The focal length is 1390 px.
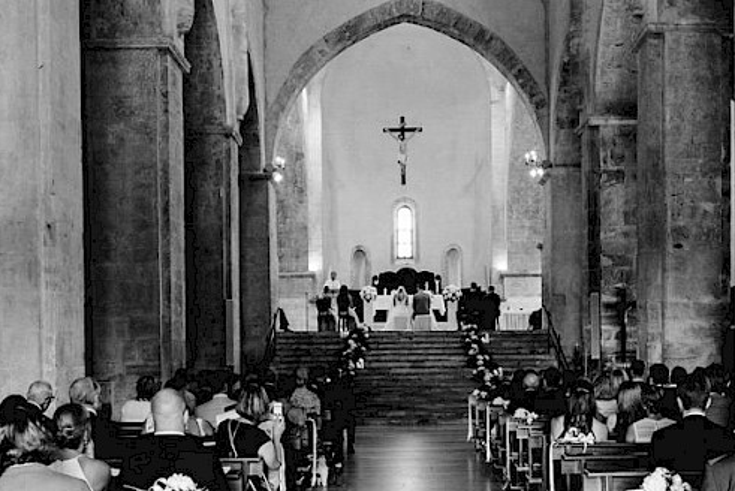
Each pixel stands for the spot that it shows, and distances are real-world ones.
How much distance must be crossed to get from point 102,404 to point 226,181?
10442 millimetres

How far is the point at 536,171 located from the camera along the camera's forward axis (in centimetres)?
3062

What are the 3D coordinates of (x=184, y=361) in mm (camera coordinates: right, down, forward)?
(-2157, 1372, 16452)

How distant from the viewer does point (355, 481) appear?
47.0 feet

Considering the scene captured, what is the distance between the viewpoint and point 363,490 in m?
13.5

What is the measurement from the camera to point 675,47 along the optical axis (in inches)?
617

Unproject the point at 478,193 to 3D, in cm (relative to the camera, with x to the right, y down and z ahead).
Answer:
(343, -160, 4301)

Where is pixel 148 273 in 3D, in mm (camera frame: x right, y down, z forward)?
(-2384, 303, 15208)

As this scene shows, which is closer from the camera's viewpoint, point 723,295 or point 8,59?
point 8,59

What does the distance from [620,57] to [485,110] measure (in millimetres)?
22390

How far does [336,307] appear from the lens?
3544 centimetres

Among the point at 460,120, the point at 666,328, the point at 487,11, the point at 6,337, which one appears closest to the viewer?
the point at 6,337

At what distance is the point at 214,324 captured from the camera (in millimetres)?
22067

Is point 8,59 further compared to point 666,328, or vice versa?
point 666,328

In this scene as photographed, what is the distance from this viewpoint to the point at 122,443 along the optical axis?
9.69m

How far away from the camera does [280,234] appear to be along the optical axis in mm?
36286

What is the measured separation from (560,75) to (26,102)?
1800 cm

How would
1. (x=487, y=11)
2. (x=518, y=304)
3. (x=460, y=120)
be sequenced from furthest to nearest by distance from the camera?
(x=460, y=120), (x=518, y=304), (x=487, y=11)

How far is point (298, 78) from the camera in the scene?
28.8 m

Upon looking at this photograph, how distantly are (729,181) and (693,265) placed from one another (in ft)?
9.39

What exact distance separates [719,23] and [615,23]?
5.46 m

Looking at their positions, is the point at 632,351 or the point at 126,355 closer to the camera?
the point at 126,355

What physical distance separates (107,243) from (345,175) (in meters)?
29.7
